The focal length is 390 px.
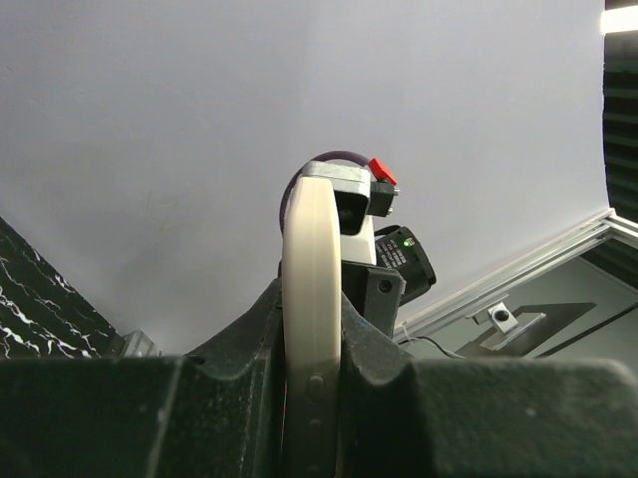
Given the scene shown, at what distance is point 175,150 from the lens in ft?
1.96

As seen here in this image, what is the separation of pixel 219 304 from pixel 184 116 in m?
0.35

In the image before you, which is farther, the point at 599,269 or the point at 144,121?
the point at 599,269

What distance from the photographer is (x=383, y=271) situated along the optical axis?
23.8 centimetres

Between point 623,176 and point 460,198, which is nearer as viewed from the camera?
point 460,198

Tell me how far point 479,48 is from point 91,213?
65.7 centimetres

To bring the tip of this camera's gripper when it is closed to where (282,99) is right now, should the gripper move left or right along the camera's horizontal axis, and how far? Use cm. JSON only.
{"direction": "left", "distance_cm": 4.1}

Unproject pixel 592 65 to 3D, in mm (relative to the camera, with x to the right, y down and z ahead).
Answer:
(455, -287, 624)

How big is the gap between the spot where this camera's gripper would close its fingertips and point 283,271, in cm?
6.0

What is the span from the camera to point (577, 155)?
2.322 feet

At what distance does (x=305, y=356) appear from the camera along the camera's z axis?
0.287 ft

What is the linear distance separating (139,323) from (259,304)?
2.330 ft

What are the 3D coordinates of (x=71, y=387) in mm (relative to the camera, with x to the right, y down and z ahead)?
(-20, 12, 32)

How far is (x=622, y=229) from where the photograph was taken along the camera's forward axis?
736 mm

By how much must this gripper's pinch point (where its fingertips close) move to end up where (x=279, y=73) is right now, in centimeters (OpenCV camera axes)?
(-4.4, -26.2, 41.1)

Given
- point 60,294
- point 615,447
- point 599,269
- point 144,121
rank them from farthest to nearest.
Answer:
point 599,269, point 60,294, point 144,121, point 615,447

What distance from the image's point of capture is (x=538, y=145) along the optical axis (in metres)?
0.68

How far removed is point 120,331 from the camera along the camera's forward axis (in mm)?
715

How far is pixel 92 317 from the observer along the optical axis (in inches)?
25.79

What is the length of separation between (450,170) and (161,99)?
1.575 feet

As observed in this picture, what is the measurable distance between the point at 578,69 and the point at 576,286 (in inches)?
115.84

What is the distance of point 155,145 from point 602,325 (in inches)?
125.65

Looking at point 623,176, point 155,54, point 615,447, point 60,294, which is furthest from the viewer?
point 623,176

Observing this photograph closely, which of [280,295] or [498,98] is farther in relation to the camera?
[498,98]

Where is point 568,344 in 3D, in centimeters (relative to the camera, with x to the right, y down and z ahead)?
(181.3, 71.9, 272.2)

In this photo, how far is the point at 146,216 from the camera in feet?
2.10

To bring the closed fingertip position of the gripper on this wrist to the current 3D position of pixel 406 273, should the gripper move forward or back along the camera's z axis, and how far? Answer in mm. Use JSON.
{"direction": "forward", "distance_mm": 169}
